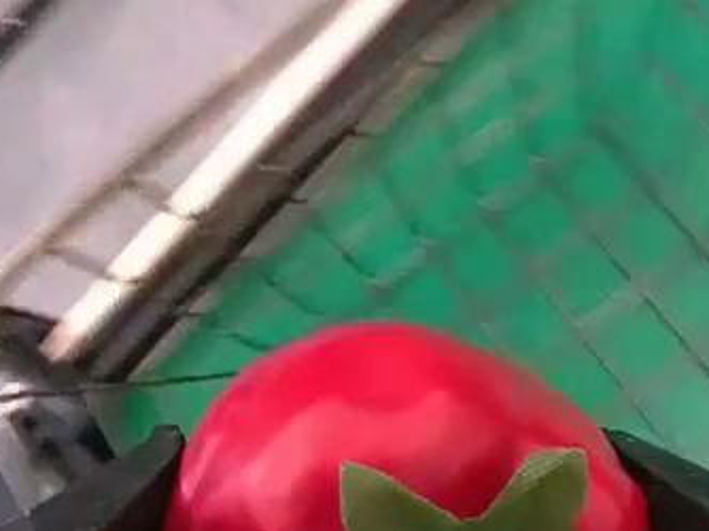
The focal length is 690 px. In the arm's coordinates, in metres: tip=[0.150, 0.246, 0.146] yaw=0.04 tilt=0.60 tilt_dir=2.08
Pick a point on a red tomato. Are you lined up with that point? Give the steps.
Red tomato: pixel (402, 523)
Spot straight below the gripper: (394, 457)
Error right in the picture ≈ 0.009 m
Error up in the picture ≈ -0.007 m
Picture right, in the arm's axes = (cos(yaw), sin(yaw)) = (cos(0.04), sin(0.04)) = (0.999, 0.040)
Picture up, in the arm's axes = (-sin(yaw), cos(yaw)) = (-0.040, 0.999)
Move = error right * picture right + error up * picture up = 0.009 * (0.999, 0.040) + (-0.007) * (-0.040, 0.999) = (0.009, -0.007) m
Target = tip + move = (0.150, 0.246) + (0.009, -0.007) = (0.159, 0.239) m
Distance to move = sqrt(0.009^2 + (-0.007)^2) = 0.011 m
Lined up (within 0.02 m)? 0.011 < 0.02, so yes
